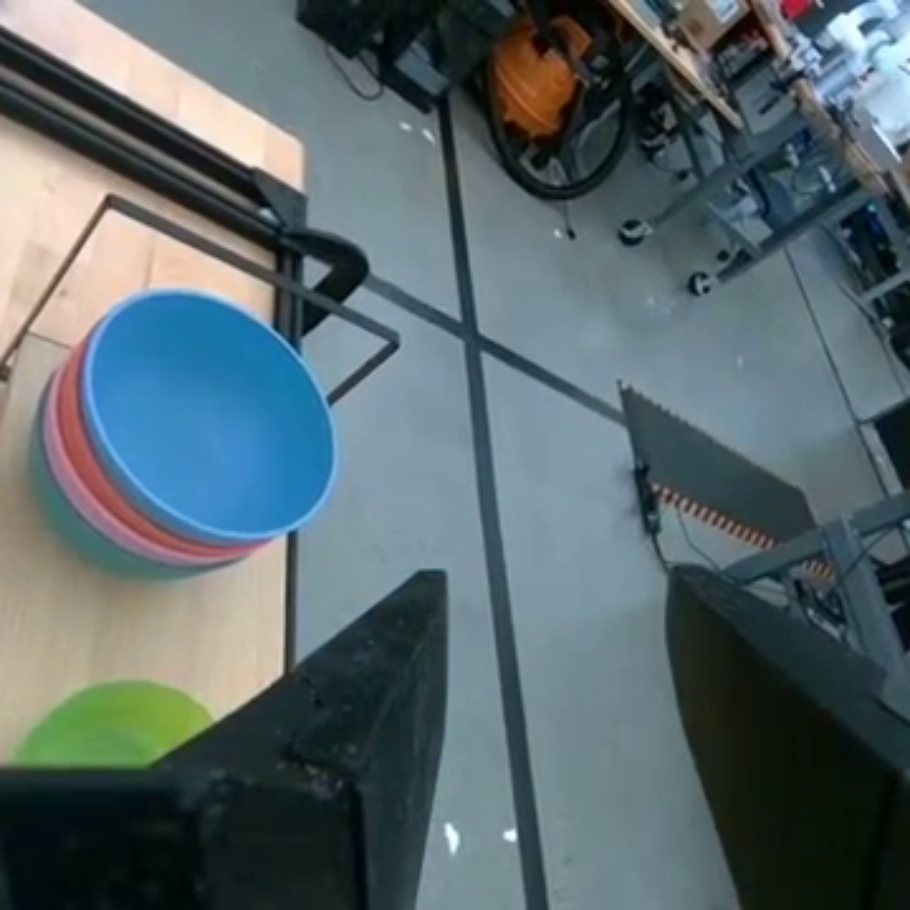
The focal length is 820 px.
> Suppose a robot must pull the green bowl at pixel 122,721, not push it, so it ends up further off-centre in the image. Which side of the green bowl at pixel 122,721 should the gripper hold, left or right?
left
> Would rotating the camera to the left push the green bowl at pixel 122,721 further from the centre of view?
no
